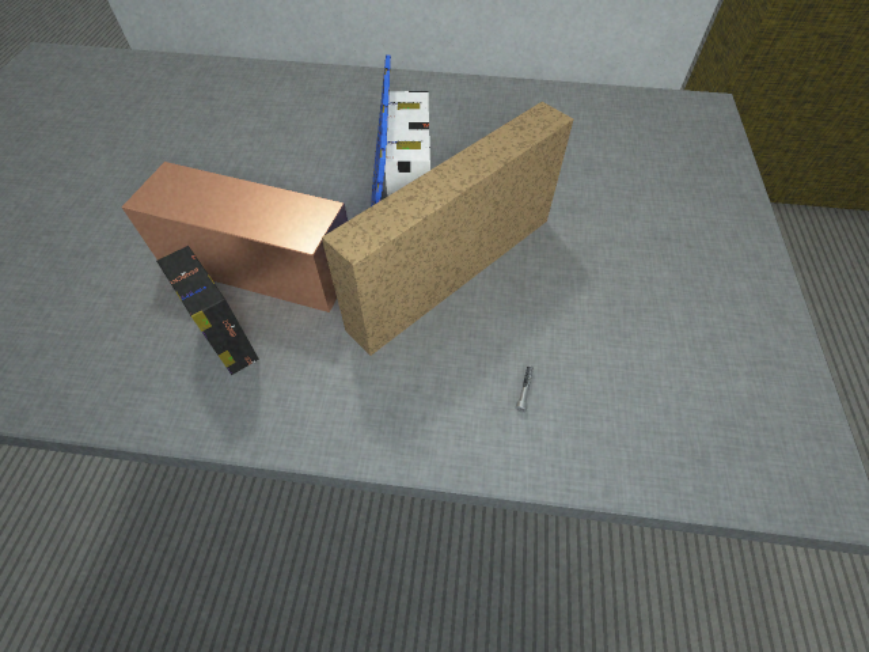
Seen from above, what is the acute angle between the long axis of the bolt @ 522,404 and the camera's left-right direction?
73 deg
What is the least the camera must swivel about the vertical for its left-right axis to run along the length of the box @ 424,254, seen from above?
43 deg
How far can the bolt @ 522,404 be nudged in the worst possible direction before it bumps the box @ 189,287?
0.223 metres
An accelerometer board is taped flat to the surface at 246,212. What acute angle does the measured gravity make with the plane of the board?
90 deg
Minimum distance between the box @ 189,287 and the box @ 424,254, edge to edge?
0.078 metres
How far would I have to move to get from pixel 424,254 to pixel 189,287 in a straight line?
0.176 metres
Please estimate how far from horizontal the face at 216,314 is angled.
90 deg
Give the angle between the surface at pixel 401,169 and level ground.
90 deg
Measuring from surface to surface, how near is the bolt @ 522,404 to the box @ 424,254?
0.102 metres
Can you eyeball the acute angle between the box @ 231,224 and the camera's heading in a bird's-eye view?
73 deg
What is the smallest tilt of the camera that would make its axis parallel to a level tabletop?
56 deg
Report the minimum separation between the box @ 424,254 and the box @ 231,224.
0.026 metres
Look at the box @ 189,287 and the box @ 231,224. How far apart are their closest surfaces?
0.026 metres
